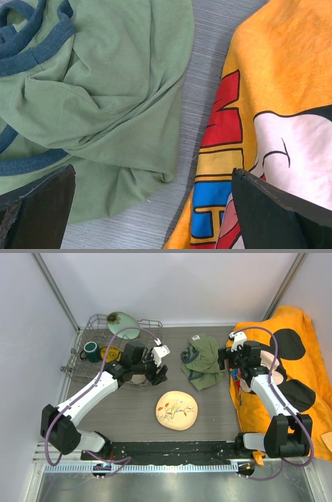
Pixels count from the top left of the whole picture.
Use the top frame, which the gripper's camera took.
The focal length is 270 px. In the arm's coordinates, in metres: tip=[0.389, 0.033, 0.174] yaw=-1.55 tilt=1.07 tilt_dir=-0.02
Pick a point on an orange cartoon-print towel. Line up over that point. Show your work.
Orange cartoon-print towel: at (293, 115)
Going straight down, the gripper lands at: (145, 184)
Gap right in the picture ≈ 0.113 m
Gap up in the picture ≈ 0.050 m
Picture right, in the arm's axes = (cos(yaw), sin(yaw)) = (cos(-1.55), sin(-1.55)) = (0.021, -1.000)
Picture up, in the arm's axes = (-sin(yaw), cos(yaw)) = (1.000, 0.021)
Move = gap right × picture right + gap up × picture up = 0.113 × (0.021, -1.000) + 0.050 × (1.000, 0.021) = (0.052, -0.112) m
Target = tip + move = (0.389, 0.033) + (0.052, -0.112) = (0.441, -0.079) m
Distance to move = √(0.052² + (-0.112)²) = 0.123 m
Lined up to begin with (within 0.02 m)? 0.123 ≥ 0.02, so no
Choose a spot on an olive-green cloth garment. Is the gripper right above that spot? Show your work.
Olive-green cloth garment: at (94, 94)
Going straight down, the gripper lands at: (145, 184)
Gap right in the picture ≈ -0.051 m
Gap up in the picture ≈ 0.085 m
Picture right, in the arm's axes = (cos(yaw), sin(yaw)) = (cos(-1.55), sin(-1.55)) = (0.021, -1.000)
Picture up, in the arm's axes = (-sin(yaw), cos(yaw)) = (1.000, 0.021)
Move = gap right × picture right + gap up × picture up = -0.051 × (0.021, -1.000) + 0.085 × (1.000, 0.021) = (0.084, 0.053) m
Target = tip + move = (0.389, 0.033) + (0.084, 0.053) = (0.473, 0.086) m
Distance to move = √(0.084² + 0.053²) = 0.099 m
Lined up (within 0.02 m)? 0.099 ≥ 0.02, so no
